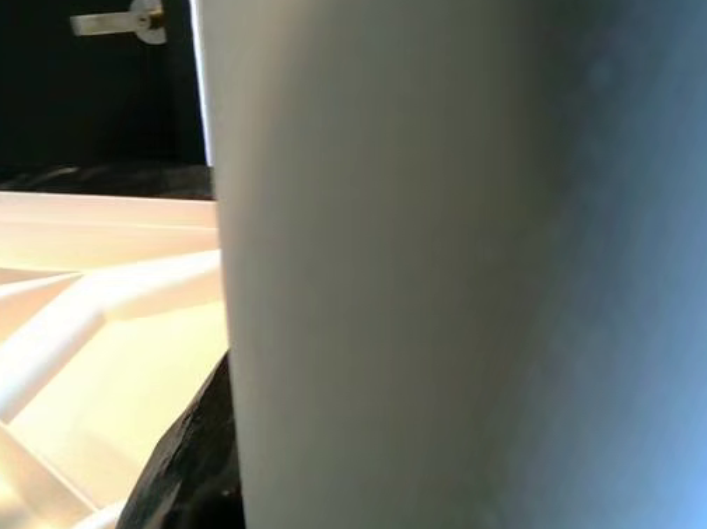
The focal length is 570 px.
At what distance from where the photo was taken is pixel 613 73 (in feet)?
0.143

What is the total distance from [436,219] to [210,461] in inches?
1.55

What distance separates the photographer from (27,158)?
0.820m

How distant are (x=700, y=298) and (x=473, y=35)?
31mm

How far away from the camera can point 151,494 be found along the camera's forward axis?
0.064 metres

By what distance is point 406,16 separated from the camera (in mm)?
44

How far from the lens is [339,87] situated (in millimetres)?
47

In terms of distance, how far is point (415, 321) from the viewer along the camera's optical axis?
0.173 feet

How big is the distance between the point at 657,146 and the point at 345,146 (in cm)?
2.6

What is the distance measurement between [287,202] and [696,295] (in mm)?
38

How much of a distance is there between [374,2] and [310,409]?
39 millimetres

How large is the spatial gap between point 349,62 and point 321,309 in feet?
0.074

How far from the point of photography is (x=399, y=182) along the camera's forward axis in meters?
0.049

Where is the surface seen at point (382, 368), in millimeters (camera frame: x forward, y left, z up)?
(55, -3, -10)

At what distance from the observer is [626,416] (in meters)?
0.055

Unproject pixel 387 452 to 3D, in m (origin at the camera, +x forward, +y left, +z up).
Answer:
(0.058, -0.003, -0.019)

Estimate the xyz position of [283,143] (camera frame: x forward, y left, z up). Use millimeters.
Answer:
(50, 6, 11)

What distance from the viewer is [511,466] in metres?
0.057
